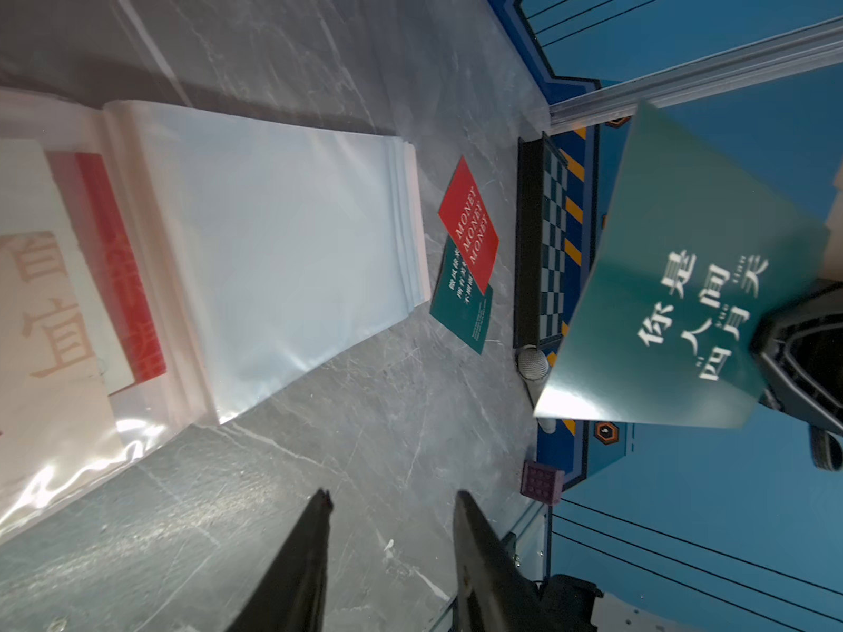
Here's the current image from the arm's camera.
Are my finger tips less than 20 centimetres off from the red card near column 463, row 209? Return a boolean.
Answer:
false
